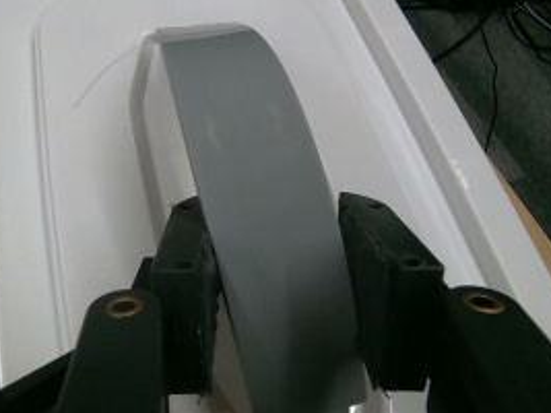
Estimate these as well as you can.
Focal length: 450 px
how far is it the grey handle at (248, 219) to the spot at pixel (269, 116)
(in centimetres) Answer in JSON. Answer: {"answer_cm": 2.5}
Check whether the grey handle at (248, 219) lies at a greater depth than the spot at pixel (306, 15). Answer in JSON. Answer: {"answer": false}
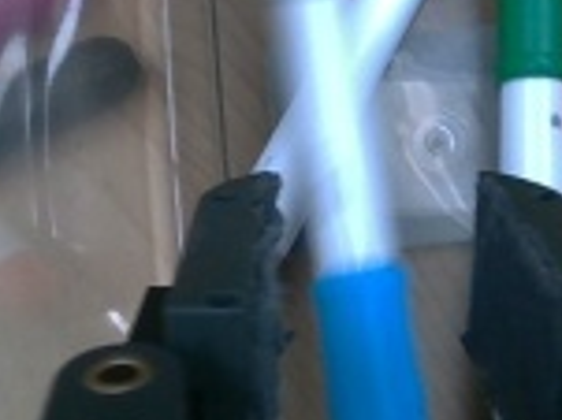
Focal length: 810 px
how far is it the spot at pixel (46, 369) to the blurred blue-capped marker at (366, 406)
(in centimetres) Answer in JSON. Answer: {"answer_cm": 7.6}
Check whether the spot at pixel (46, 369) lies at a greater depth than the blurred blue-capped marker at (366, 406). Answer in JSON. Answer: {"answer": true}
